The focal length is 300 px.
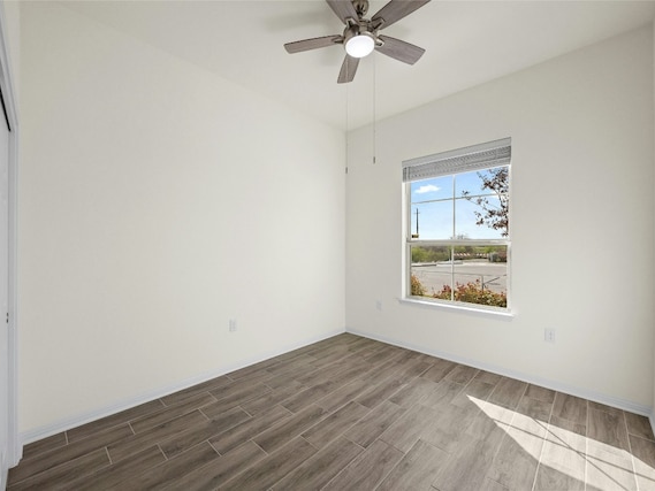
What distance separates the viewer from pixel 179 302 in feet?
8.40

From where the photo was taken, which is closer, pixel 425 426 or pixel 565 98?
pixel 425 426

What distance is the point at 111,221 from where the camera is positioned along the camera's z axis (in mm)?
2182

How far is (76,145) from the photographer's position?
2032mm

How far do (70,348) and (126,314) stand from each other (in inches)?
14.8

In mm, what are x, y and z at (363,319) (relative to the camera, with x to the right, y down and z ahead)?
(466, 983, 4047)

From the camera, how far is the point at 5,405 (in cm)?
155

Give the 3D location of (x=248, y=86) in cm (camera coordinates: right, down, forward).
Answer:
(-81, -160, 302)

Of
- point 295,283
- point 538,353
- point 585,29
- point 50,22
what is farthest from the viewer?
point 295,283

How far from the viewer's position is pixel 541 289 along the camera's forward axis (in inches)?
107

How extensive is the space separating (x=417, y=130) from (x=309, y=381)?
2914 millimetres

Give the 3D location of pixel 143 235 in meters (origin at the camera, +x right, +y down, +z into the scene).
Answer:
(-1.46, -0.08, 2.35)

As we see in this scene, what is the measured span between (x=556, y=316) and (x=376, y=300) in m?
1.83

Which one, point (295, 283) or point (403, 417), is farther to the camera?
point (295, 283)

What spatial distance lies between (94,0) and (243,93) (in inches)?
50.2

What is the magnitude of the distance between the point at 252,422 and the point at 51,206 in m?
1.99

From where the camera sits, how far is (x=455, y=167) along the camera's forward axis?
323 centimetres

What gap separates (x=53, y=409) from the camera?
194cm

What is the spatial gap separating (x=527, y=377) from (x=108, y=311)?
3.52 m

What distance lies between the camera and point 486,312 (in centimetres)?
301

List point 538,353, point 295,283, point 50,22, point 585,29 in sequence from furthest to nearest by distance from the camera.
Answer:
point 295,283 → point 538,353 → point 585,29 → point 50,22

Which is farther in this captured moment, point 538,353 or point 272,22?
point 538,353

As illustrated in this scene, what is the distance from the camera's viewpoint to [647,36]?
224 centimetres
